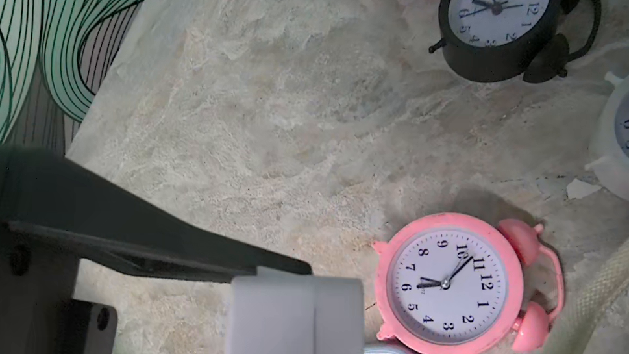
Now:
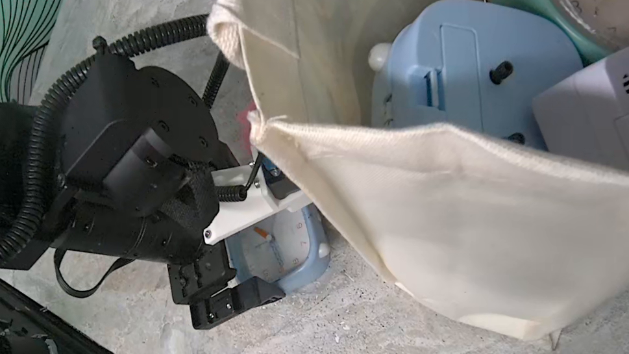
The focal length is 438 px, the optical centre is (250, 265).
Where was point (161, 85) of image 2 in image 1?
moved
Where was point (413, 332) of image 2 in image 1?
out of view
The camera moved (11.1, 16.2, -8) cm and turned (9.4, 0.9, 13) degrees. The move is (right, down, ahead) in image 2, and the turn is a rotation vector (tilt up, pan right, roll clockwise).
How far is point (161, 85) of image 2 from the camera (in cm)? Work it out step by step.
In image 1: it moved, so can't triangulate
Depth: about 23.9 cm
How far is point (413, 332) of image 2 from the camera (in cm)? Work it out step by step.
In image 1: out of view, so can't triangulate
Depth: about 36.2 cm
